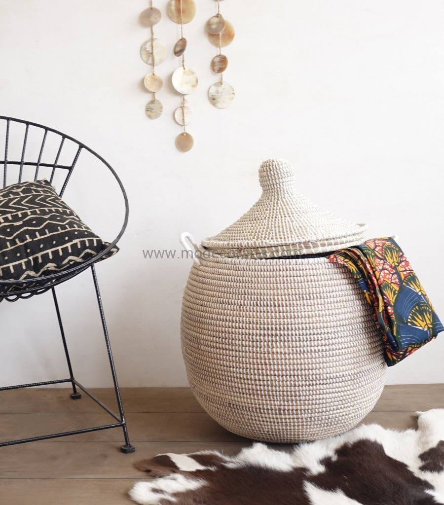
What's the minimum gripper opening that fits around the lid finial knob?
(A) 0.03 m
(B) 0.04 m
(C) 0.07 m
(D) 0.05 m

(C)

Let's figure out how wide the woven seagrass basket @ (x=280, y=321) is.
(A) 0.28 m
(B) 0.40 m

(B)

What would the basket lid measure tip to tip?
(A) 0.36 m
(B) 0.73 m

(A)

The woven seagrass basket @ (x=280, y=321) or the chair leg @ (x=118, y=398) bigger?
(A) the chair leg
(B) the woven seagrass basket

(B)

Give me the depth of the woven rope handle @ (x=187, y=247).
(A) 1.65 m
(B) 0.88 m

(A)

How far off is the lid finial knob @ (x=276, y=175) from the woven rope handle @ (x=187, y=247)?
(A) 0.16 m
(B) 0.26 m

(B)

